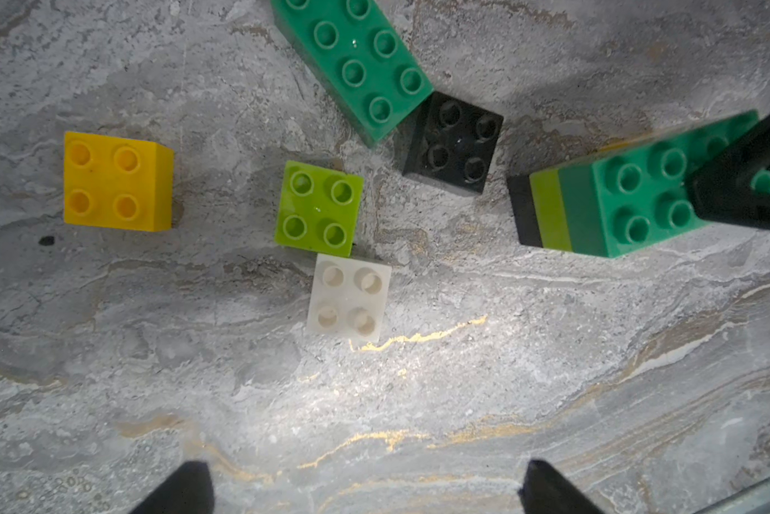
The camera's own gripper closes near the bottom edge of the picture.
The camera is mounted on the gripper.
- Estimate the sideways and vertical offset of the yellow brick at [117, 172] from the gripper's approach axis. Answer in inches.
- Left 3.7 inches; up 2.2 inches.
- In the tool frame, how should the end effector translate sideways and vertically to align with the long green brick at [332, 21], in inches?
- Left 0.5 inches; up 4.1 inches.
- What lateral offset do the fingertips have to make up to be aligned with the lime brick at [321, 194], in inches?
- Left 0.7 inches.
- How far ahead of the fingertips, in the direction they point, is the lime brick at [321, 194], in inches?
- 3.4 inches.
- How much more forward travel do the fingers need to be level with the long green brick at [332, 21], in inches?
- 4.2 inches.
